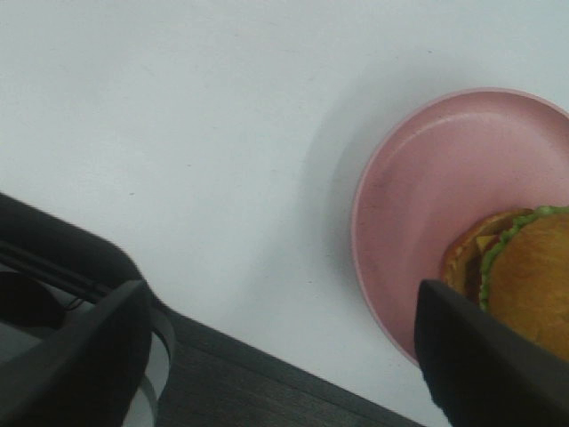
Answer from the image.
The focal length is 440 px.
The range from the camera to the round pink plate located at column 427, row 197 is 326 millimetres.
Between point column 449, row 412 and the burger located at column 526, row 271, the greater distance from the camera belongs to the burger located at column 526, row 271.
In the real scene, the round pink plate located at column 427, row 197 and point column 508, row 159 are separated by 70 millimetres, point to point.
